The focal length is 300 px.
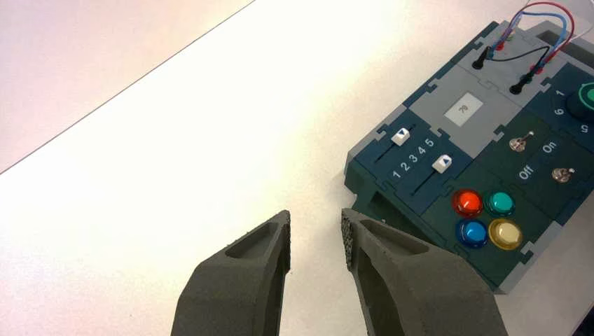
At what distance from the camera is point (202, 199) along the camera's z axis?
1.489 feet

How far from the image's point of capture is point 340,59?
52.7cm

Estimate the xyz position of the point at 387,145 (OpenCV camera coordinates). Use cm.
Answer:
(11.1, -2.7, 36.6)

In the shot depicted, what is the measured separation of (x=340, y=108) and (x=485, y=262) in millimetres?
292

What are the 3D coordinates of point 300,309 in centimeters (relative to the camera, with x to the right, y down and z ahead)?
(0.6, 18.2, 38.8)

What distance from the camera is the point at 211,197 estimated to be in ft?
1.487

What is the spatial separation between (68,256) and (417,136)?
0.512m

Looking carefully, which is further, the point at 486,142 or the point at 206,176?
the point at 206,176

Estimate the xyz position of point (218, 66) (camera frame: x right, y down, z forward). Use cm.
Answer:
(-14.0, -18.3, 54.3)

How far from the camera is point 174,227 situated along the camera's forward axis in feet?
1.447

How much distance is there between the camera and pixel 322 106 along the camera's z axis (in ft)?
1.627

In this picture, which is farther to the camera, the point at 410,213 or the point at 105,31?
the point at 105,31

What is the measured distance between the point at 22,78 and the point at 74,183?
0.891ft

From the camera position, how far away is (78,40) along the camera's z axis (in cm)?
59.6

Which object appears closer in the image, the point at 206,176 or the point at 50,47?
the point at 206,176

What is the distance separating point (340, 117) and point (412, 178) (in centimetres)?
17.7

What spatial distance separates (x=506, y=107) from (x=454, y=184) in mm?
128

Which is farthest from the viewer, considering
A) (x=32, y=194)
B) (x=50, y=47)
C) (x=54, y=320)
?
(x=50, y=47)

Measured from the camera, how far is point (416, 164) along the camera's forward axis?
1.164 feet

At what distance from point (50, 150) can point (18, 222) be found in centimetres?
12.3

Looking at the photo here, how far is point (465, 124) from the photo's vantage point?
369 millimetres

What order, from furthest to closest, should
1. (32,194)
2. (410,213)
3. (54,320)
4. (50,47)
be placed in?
(50,47), (32,194), (54,320), (410,213)

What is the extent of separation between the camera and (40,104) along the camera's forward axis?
1.786 ft
